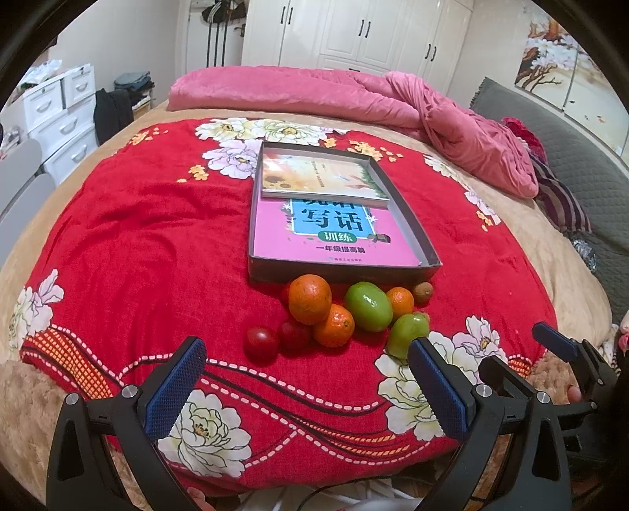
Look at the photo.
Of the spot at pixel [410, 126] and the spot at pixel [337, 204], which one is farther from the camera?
Comparing the spot at pixel [337, 204] with the spot at pixel [410, 126], the object at greater depth is the spot at pixel [410, 126].
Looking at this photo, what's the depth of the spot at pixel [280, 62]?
The z-distance from the camera to the spot at pixel [280, 62] is 1.837 m.
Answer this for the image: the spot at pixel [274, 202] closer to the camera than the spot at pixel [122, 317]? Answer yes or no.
No
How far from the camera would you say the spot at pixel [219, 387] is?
As far as I can tell, the spot at pixel [219, 387] is 0.174 m from the camera.
